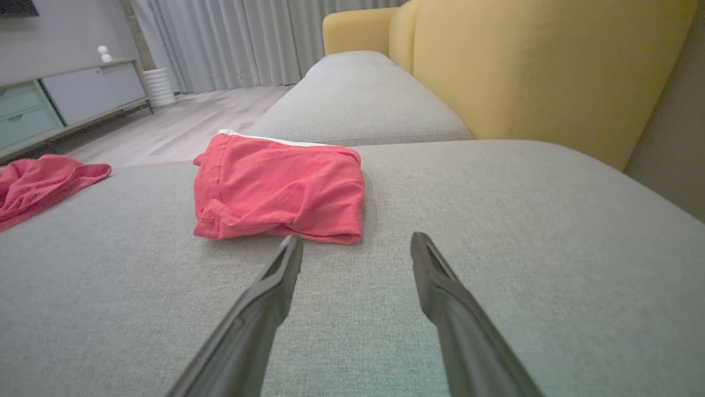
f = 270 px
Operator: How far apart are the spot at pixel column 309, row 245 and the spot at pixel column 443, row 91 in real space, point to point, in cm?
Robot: 87.0 cm
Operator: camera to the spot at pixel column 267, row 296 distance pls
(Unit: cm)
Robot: 7.7 cm
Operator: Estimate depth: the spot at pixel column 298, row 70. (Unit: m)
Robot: 3.385 m
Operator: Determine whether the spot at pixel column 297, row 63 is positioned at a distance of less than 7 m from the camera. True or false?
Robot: true
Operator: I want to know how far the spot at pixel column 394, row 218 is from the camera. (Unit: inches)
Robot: 9.9 in
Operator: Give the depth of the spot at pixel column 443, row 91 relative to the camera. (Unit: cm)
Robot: 89.2 cm
